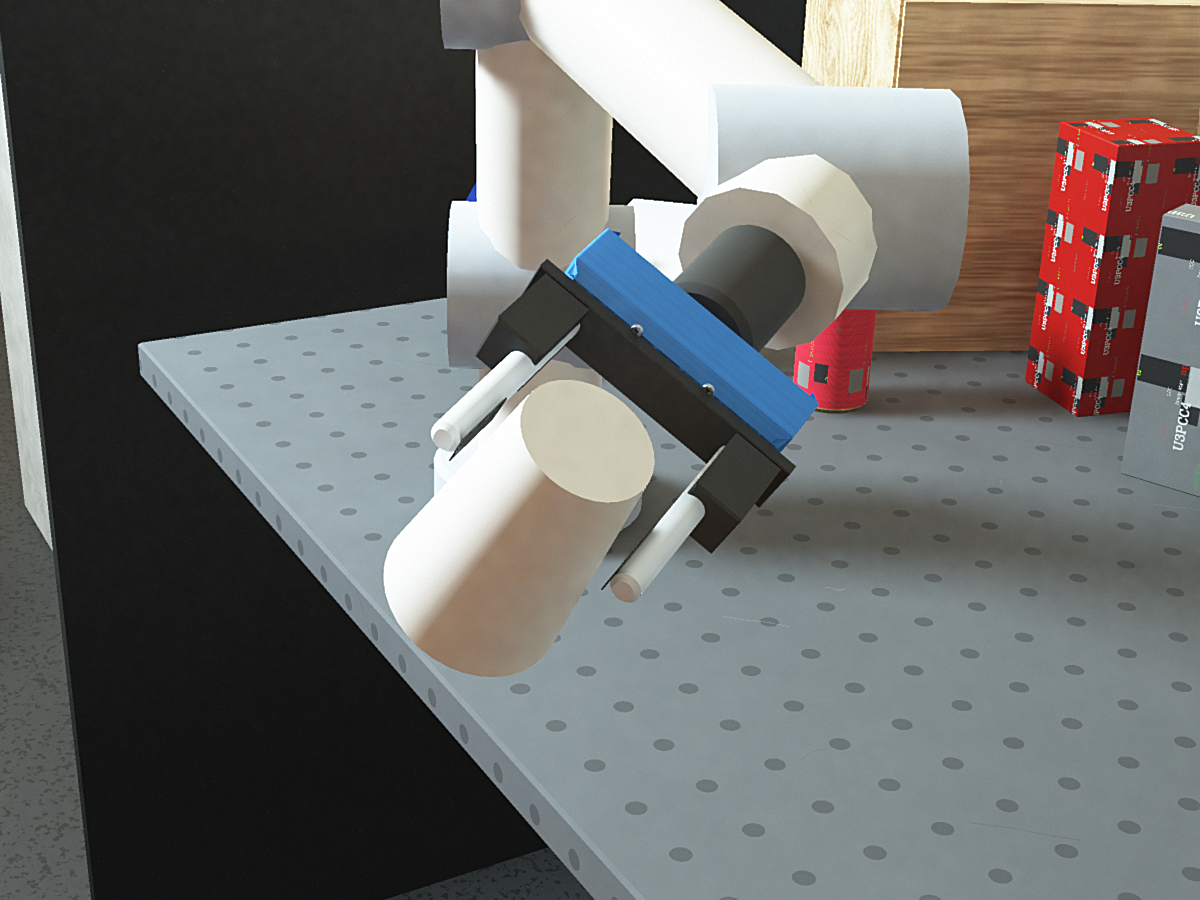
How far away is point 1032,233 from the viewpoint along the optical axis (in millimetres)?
1291

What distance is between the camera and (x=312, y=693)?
1.90 metres

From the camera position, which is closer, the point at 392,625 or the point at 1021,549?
the point at 392,625

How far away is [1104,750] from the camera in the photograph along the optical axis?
32.50 inches

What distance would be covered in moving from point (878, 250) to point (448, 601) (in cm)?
25.9

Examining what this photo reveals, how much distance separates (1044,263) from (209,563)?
3.073 feet

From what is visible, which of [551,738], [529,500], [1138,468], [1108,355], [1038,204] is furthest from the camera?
[1038,204]

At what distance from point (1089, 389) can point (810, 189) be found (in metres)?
0.58

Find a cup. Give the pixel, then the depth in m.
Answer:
(519, 531), 0.541 m

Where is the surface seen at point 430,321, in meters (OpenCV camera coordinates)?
(-0.133, -0.101, 1.357)

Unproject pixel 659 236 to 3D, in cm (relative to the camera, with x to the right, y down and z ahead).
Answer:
(5.5, -19.6, 158.0)

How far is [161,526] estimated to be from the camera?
1.74 m

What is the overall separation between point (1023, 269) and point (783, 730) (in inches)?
23.18

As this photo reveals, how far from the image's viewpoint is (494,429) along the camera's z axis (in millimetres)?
1006

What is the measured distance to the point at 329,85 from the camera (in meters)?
1.65

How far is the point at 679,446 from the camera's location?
1145 mm

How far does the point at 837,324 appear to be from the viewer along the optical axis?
1175 mm

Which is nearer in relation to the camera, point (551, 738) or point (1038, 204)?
point (551, 738)
